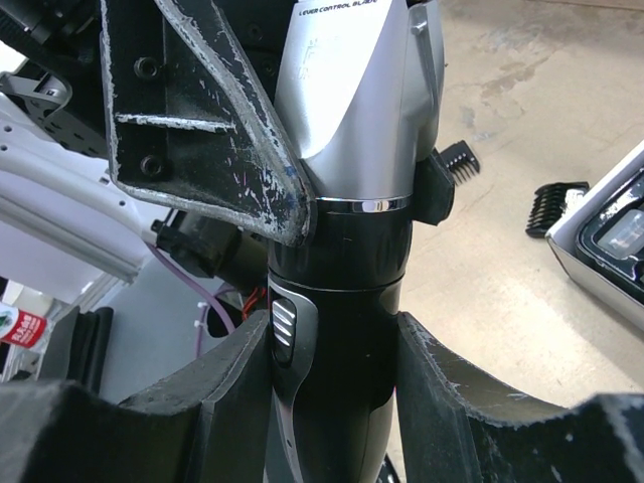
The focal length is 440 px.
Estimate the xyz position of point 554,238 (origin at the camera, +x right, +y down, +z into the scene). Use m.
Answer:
(0.153, -0.002, 0.278)

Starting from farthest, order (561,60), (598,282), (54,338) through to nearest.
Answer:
(54,338), (561,60), (598,282)

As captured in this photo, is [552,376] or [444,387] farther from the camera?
[552,376]

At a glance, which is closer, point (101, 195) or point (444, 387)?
point (444, 387)

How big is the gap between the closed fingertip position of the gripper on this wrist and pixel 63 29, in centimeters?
18.9

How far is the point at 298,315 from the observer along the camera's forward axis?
0.11 meters

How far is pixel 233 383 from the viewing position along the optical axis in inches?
3.29

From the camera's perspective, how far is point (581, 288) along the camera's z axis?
0.31 m

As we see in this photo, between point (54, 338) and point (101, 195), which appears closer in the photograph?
point (101, 195)

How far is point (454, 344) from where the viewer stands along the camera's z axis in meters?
0.35

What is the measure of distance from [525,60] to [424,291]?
11.05 inches

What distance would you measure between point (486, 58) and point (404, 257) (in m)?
0.48

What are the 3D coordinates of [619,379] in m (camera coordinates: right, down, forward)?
(0.191, 0.089, 0.267)

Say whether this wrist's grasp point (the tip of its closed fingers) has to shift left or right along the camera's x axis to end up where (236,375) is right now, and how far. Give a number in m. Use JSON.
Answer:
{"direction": "left", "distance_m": 0.022}

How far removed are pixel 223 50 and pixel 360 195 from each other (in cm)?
4.8

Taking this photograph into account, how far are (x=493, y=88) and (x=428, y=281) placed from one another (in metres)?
0.24

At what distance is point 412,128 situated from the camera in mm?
108

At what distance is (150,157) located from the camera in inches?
5.57

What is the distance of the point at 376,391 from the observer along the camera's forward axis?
11.8 centimetres

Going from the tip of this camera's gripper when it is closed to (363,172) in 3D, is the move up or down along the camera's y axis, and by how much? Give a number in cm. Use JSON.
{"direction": "up", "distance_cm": 4.5}

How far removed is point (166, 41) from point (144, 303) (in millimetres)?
676

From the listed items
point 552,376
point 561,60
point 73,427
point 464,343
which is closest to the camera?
point 73,427

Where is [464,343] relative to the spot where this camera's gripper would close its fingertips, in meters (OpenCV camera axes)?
(0.111, 0.055, 0.200)

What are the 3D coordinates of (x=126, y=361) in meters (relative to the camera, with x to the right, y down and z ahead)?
(-0.301, 0.185, 0.682)

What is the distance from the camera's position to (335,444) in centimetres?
12.2

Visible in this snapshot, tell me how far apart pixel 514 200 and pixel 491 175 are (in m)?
0.04

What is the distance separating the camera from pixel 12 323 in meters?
0.82
